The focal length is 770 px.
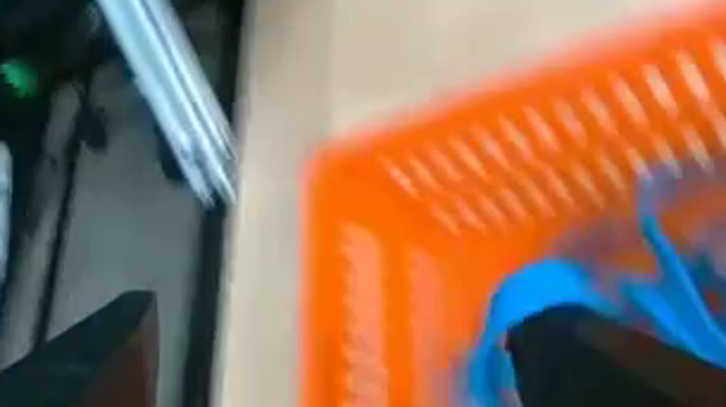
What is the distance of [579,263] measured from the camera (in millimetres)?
216

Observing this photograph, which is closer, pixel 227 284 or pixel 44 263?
pixel 227 284

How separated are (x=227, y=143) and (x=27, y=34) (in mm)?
224

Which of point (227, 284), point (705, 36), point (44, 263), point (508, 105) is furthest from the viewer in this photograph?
point (44, 263)

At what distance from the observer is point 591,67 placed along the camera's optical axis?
0.591 ft

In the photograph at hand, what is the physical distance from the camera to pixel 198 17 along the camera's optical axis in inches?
14.77

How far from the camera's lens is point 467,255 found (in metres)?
0.236

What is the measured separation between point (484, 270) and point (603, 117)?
0.199 feet

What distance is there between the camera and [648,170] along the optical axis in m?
0.204

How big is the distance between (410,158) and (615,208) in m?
0.055

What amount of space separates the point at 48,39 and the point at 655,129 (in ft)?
1.230

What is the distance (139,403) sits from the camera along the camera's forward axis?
90mm

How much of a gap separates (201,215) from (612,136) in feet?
0.613

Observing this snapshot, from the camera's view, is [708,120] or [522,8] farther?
[522,8]

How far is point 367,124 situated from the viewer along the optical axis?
0.290 m

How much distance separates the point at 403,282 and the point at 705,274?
0.252 ft

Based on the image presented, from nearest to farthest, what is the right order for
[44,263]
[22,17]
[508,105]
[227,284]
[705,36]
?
[705,36], [508,105], [227,284], [22,17], [44,263]

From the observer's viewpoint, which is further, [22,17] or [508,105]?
[22,17]

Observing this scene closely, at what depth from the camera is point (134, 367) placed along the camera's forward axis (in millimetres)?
87

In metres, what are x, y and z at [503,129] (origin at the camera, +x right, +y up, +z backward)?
(0.034, 0.019, -0.200)

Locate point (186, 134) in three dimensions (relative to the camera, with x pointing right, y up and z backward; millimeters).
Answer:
(-77, 30, -328)

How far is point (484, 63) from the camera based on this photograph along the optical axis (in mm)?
267

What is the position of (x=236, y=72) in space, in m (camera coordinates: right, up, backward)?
(-0.059, 0.060, -0.351)
